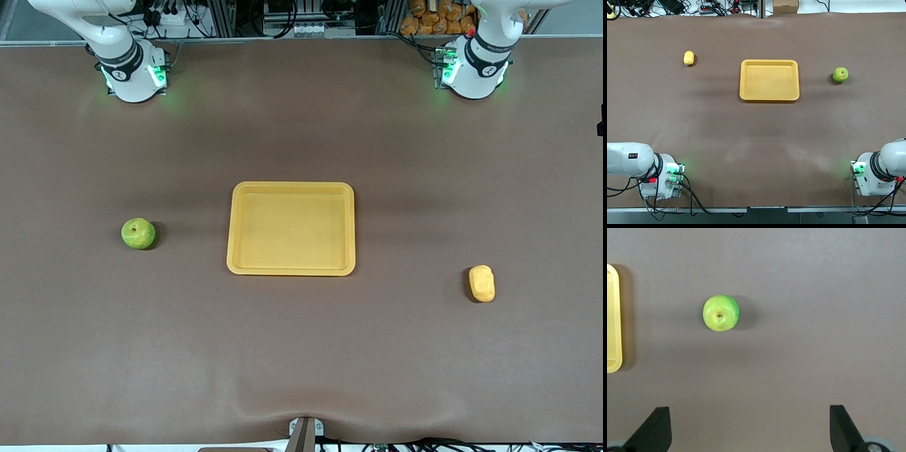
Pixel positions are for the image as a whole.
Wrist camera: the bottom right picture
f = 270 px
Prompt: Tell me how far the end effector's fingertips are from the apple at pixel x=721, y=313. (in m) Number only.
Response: 0.431

